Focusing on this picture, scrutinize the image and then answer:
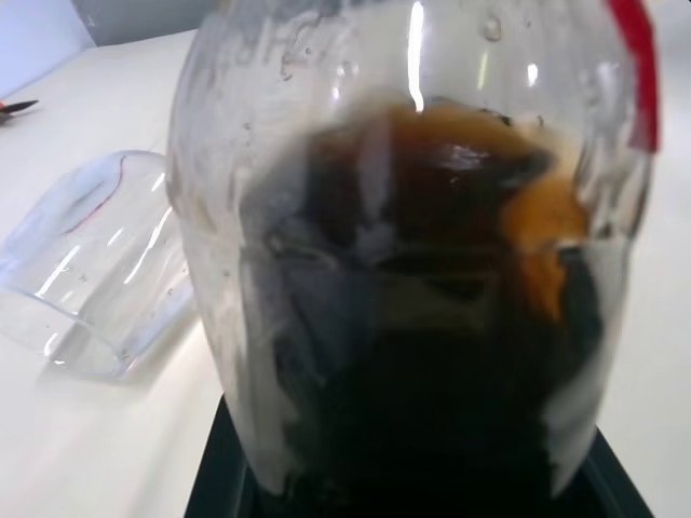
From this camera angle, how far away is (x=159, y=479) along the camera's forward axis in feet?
0.469

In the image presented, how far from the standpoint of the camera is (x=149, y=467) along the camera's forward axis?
14.7cm

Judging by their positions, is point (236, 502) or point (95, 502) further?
point (95, 502)

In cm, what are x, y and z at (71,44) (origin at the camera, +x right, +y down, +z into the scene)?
(-45.5, -36.6, 70.6)

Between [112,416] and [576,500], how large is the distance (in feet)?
0.543

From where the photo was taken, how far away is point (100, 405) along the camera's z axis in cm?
17.2

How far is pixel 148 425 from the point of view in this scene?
0.525 feet

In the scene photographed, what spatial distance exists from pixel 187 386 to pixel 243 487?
0.396ft

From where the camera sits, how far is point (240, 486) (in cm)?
5.9

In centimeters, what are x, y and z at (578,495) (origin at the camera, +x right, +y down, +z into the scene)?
(3.4, 3.4, 6.2)

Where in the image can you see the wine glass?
(97,269)

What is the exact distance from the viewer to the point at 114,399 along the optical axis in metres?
0.172

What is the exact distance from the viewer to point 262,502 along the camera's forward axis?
0.061m

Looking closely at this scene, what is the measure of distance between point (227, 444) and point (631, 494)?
59mm

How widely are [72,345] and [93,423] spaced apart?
4.8cm

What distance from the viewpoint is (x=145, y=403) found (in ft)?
0.551

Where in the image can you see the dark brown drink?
(433, 269)

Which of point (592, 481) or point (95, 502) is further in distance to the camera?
point (95, 502)
